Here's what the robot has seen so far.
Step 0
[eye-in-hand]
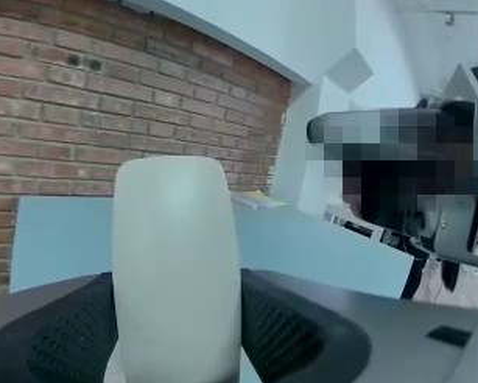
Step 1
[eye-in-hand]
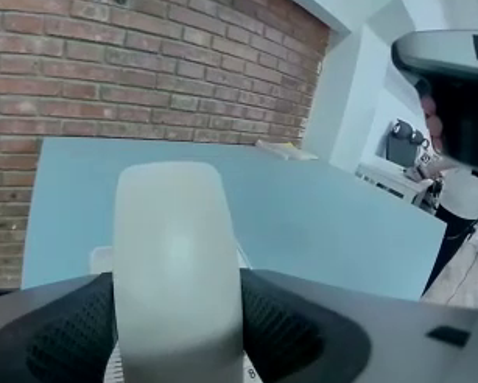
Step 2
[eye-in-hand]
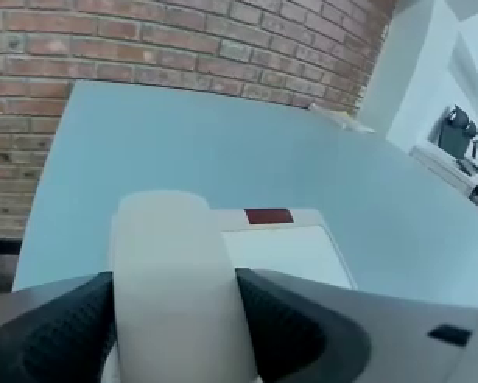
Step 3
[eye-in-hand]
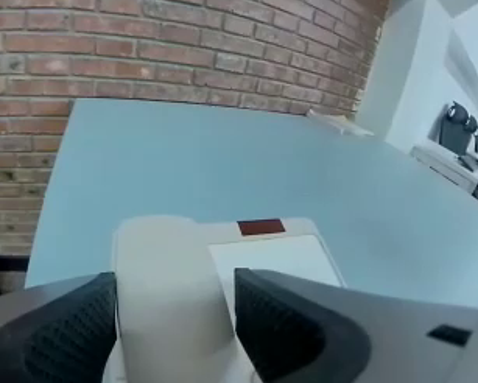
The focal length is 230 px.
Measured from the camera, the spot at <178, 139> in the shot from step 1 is 0.835 metres away.
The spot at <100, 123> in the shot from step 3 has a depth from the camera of 0.418 metres.
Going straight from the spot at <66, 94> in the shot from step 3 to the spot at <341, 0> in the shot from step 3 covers 1.058 metres.
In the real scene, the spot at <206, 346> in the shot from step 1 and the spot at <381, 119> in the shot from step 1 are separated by 2.479 metres, point to point.
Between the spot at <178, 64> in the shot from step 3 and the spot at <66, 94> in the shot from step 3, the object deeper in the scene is the spot at <178, 64> in the shot from step 3.
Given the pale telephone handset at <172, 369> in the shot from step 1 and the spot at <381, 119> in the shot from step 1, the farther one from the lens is the spot at <381, 119> in the shot from step 1.
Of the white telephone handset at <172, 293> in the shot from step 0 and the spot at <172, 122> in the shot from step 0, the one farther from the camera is the spot at <172, 122> in the shot from step 0.
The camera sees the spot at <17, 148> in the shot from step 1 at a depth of 0.478 metres.
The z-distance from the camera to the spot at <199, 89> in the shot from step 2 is 0.688 metres.
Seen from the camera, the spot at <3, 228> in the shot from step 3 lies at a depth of 0.583 metres.
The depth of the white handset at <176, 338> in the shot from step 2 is 0.076 metres.
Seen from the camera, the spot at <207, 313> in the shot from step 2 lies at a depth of 0.084 metres.
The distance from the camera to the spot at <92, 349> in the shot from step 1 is 0.063 metres.
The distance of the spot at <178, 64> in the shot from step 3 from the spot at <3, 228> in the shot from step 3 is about 0.855 metres.
